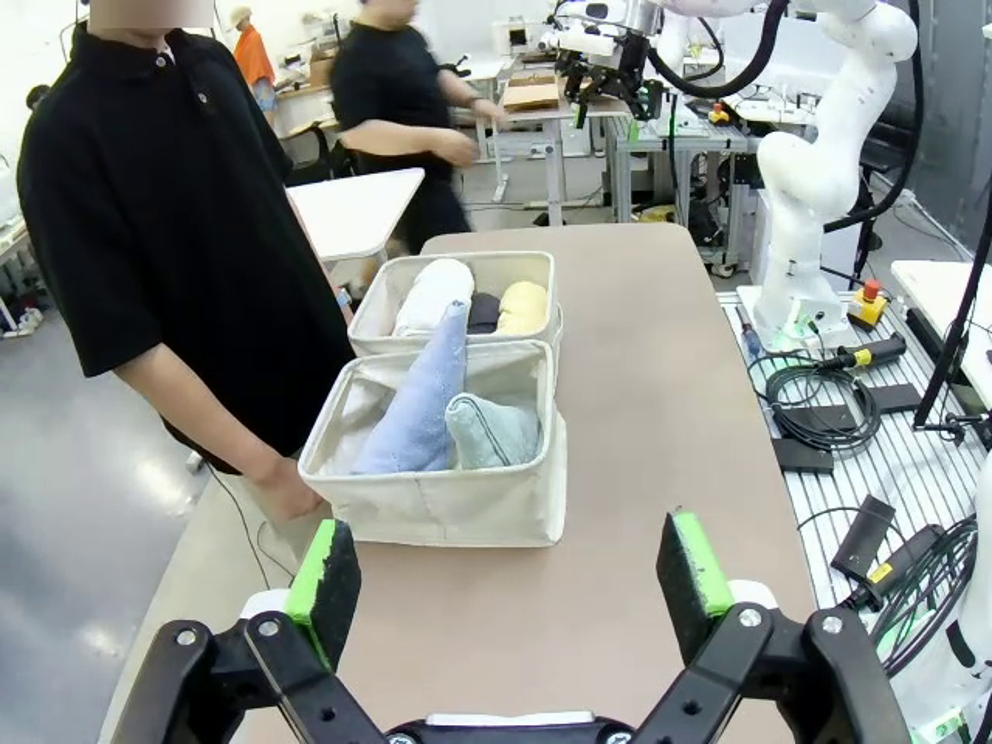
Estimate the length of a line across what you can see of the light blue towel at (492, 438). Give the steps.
True span: about 6.4 cm
Edges: (492, 403), (492, 467)
Apparent span = 467 - 403 = 64 px
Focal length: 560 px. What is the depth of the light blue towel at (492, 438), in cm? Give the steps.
Distance from the camera = focal length * true span / apparent span = 560 * 6.4 / 64 = 56.0 cm
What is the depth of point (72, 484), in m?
2.05
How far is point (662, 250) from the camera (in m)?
1.10
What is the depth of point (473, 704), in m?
0.49
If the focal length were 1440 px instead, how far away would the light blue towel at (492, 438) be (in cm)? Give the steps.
Distance from the camera = focal length * true span / apparent span = 1440 * 6.4 / 64 = 144.0 cm
